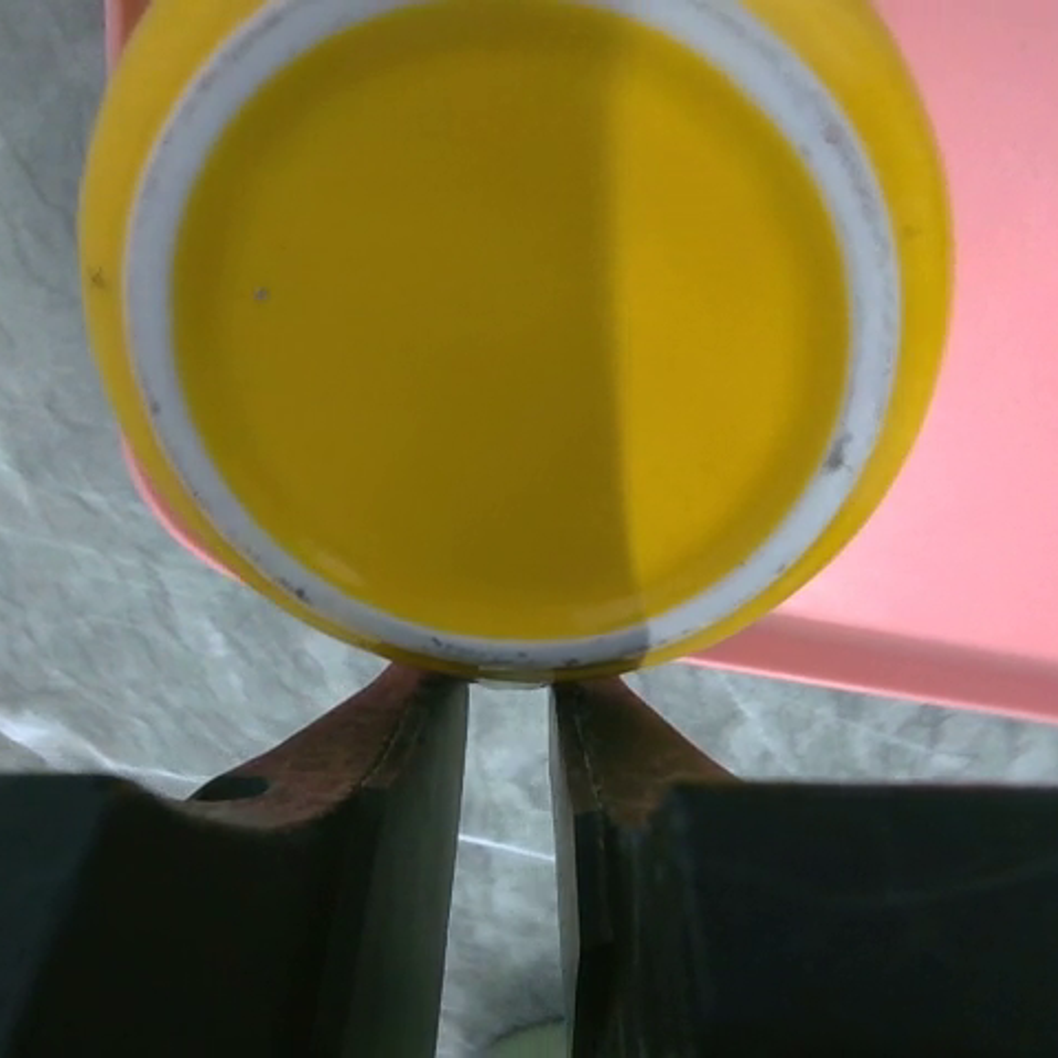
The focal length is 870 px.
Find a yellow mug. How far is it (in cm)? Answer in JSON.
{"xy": [514, 320], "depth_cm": 8.2}
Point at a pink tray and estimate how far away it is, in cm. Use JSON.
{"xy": [1039, 571], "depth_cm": 19.5}
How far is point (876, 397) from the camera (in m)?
0.08
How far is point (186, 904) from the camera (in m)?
0.04
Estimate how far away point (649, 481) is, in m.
0.09
